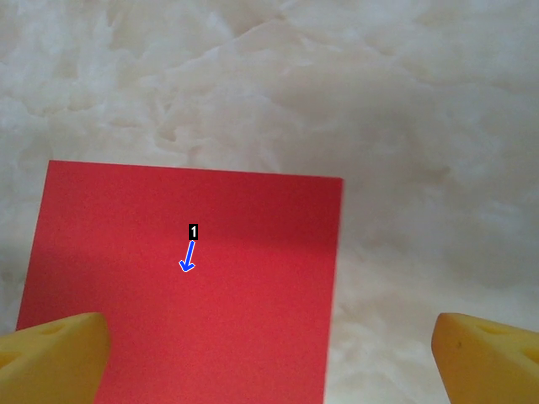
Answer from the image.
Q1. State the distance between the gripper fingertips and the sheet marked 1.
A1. 107 mm.

